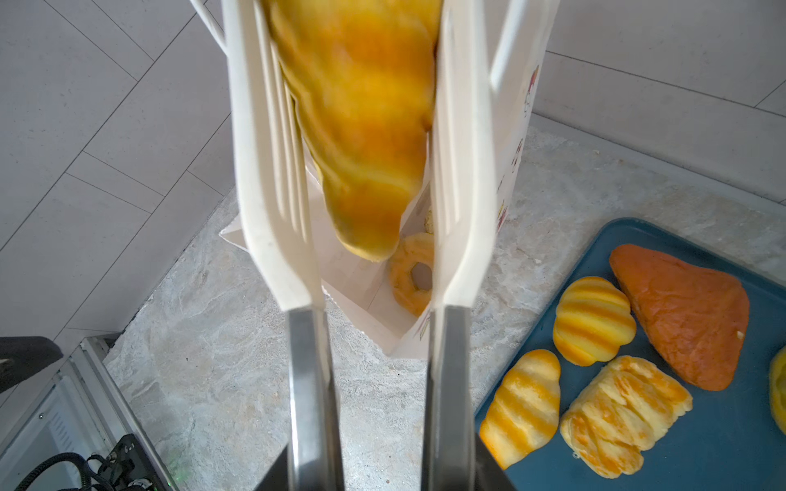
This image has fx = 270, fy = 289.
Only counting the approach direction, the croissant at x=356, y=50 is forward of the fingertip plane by three centimetres.
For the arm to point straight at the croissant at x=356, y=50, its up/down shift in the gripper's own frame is ten centimetres up.
